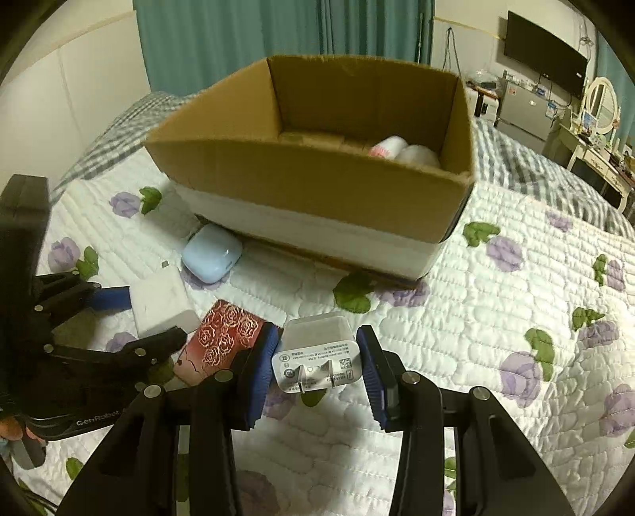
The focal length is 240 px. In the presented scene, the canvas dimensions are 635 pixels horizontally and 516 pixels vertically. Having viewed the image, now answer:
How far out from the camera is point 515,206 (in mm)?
197

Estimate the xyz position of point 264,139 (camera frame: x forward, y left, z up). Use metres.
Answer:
(0.102, 0.025, 0.060)

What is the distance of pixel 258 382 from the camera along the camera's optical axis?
0.250ft

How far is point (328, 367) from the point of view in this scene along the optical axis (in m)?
0.096

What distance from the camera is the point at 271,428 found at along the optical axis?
0.125 m

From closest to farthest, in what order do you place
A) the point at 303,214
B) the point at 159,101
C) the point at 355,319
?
the point at 303,214 < the point at 355,319 < the point at 159,101

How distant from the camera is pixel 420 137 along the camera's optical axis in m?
0.228

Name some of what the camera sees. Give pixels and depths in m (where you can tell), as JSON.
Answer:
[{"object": "small white plug charger", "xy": [318, 354], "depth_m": 0.097}, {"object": "open cardboard box", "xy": [318, 190], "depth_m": 0.117}, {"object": "TV", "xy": [542, 56]}]

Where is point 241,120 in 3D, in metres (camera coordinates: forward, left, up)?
(0.221, 0.081, 0.157)

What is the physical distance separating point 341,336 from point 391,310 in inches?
2.65

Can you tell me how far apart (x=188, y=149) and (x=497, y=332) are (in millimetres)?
240

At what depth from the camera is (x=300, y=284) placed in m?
0.186

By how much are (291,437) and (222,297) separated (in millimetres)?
117

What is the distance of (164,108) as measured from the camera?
532 mm

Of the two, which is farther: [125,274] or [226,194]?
[125,274]

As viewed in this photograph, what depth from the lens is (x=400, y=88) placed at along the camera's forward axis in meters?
0.191

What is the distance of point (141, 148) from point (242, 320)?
311mm

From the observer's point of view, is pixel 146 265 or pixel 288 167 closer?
pixel 288 167
